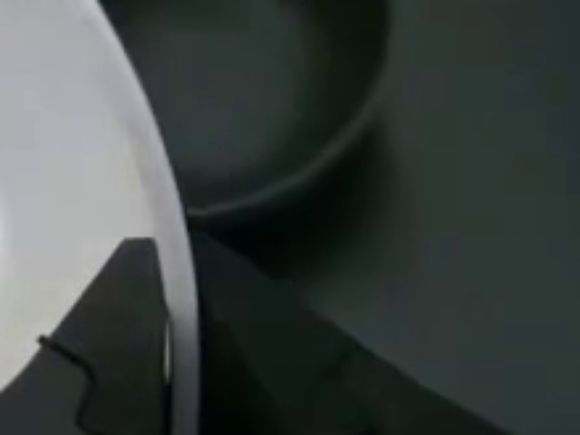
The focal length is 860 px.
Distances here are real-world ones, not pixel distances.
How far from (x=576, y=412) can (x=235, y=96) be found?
176mm

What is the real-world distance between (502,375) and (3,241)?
24.3 centimetres

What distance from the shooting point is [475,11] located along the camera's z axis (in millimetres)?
392

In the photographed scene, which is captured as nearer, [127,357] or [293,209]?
[127,357]

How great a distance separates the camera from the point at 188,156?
1.224ft

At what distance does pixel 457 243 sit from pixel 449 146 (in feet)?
0.137

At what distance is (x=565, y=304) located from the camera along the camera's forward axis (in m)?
0.346

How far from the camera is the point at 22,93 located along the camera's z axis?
0.387 ft

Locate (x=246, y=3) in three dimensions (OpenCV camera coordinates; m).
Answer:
(-0.020, -0.095, 0.377)

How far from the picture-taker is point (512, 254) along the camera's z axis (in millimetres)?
355

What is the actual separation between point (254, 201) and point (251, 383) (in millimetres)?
224

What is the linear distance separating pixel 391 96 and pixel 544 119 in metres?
0.060

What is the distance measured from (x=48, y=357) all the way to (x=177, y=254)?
0.022 metres

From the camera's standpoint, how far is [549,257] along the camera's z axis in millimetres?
353

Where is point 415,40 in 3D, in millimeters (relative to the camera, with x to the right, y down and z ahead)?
(53, -79, 391)

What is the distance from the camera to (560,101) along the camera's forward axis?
0.373 m

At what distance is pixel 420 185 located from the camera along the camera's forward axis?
1.209ft

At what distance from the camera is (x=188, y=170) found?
37.1cm

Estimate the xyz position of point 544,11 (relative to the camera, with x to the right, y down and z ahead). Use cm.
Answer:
(10.5, -8.8, 38.7)
